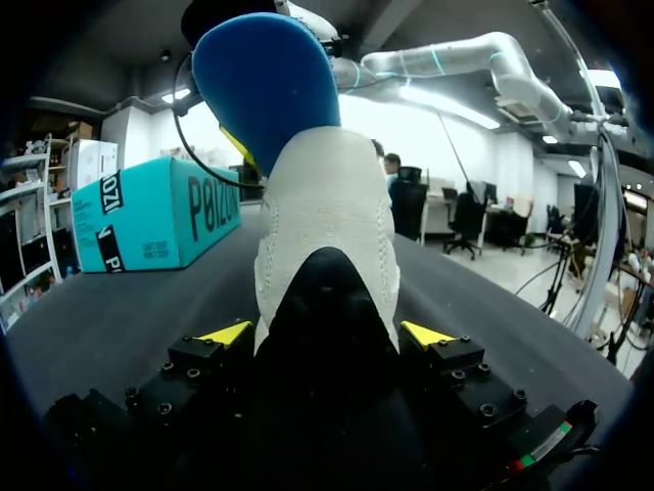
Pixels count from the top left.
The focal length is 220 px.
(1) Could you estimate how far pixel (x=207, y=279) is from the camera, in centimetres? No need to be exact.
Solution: Around 23 cm.
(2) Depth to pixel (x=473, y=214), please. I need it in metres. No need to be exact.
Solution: Estimated at 2.36 m.
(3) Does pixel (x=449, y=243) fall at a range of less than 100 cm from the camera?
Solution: No.
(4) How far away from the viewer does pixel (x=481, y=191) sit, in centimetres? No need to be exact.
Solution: It's 212 cm away.
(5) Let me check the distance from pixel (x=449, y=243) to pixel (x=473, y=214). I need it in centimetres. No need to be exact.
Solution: Best guess: 71 cm.
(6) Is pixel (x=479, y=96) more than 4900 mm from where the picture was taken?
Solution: No.
